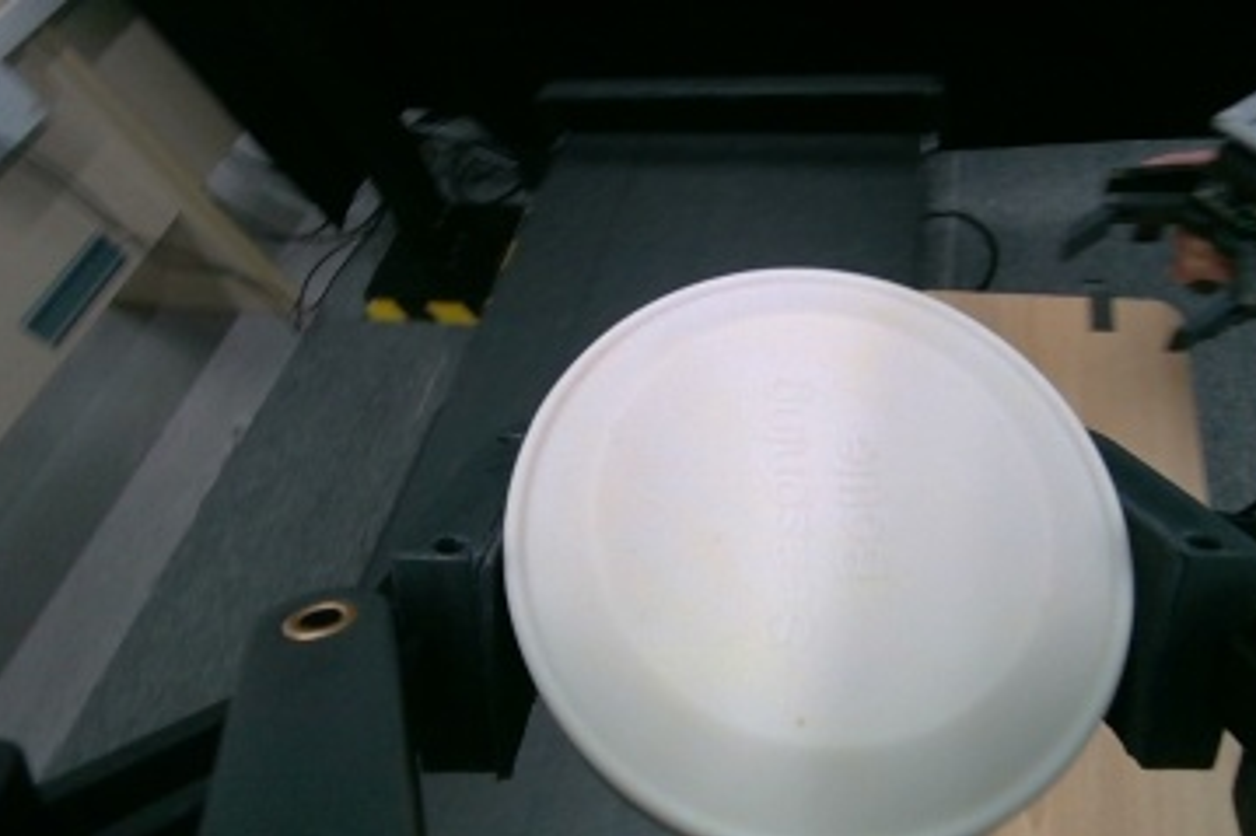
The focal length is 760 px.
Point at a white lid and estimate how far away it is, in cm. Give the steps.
Position in the image: (816, 554)
Edges: (505, 554), (1128, 554)
Apparent span = 1128 - 505 = 623 px
Real span ≈ 6.2 cm
Depth = focal length × real span / apparent span = 760 × 6.2 / 623 = 7.6 cm
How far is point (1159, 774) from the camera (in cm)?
51.9
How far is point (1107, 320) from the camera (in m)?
0.737
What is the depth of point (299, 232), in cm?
184.6
